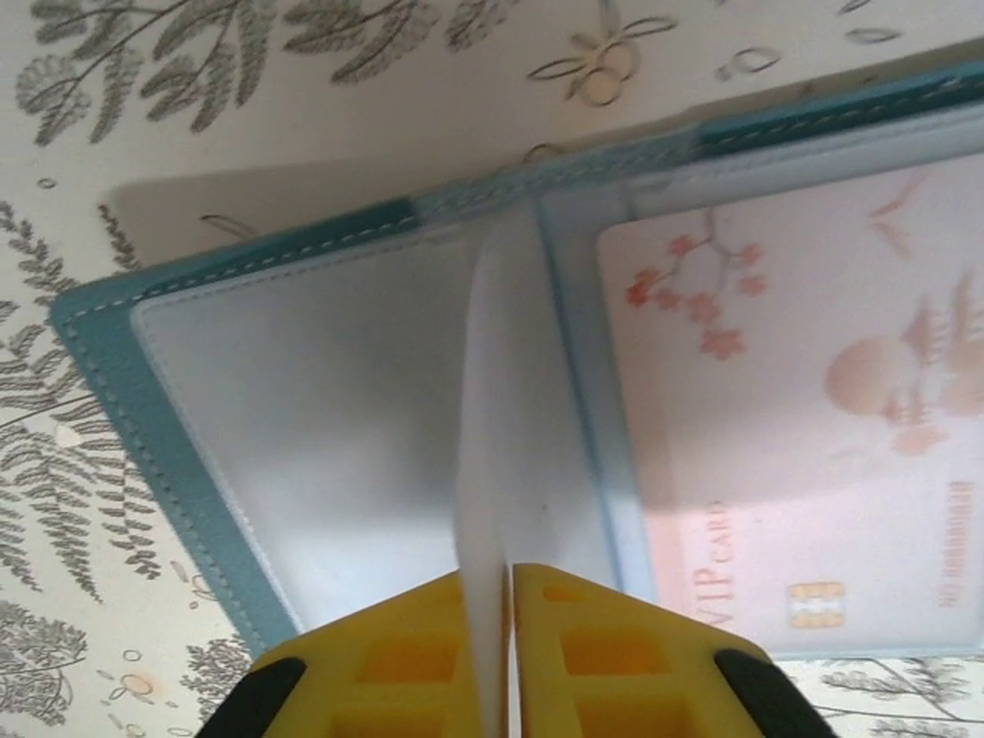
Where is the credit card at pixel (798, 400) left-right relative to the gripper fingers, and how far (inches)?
1.7 inches right.
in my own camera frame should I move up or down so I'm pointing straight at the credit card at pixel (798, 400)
Up.
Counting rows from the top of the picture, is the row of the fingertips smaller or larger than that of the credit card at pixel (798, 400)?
Larger.
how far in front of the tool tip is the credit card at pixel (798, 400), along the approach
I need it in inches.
0.4 inches.
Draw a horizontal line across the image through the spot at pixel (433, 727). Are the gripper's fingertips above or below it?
Above.
